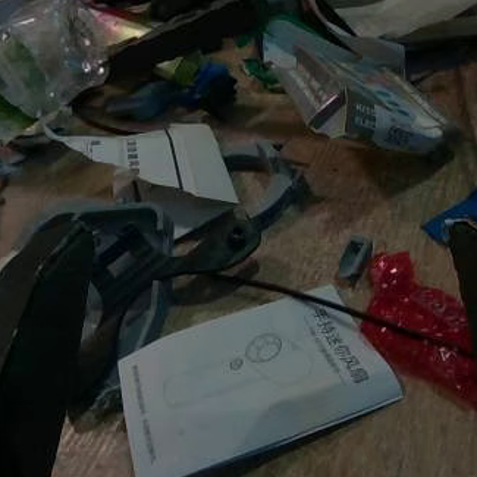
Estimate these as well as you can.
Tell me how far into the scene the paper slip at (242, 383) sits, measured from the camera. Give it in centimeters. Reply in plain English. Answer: Looks like 20.2 cm.
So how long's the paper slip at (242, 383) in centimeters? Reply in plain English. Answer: 8.6 cm.
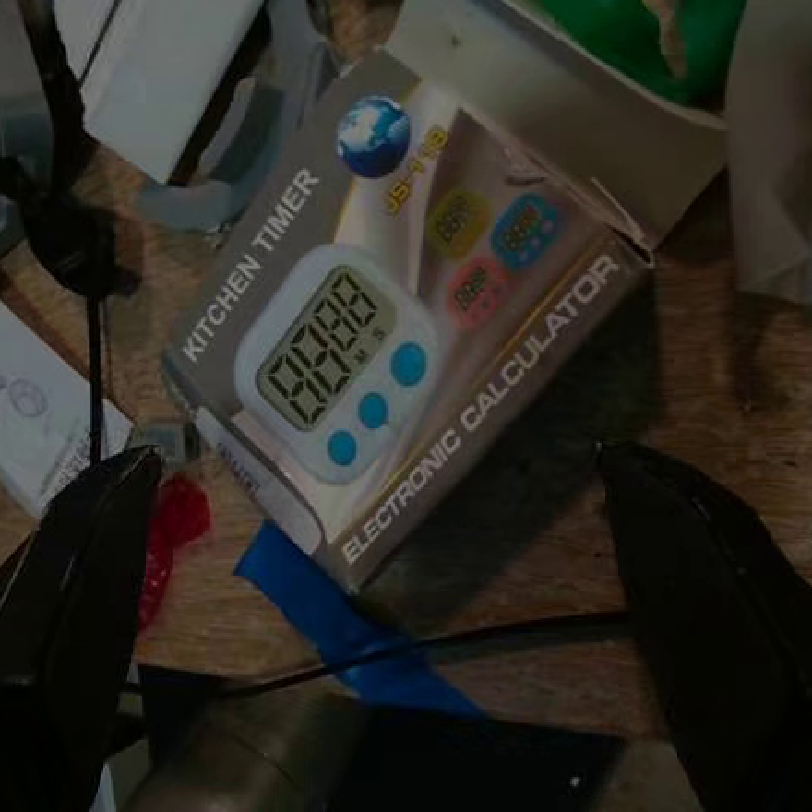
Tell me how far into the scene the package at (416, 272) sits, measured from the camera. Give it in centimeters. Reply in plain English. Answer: Looks like 12.3 cm.
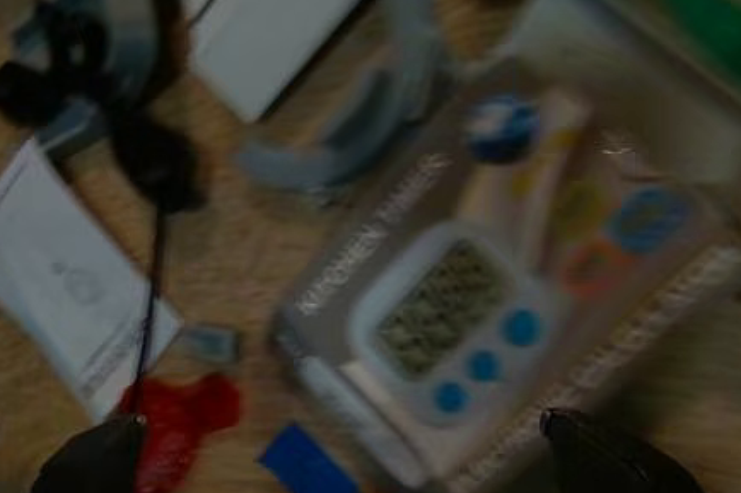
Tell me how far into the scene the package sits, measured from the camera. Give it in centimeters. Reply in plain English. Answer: Looks like 12.9 cm.
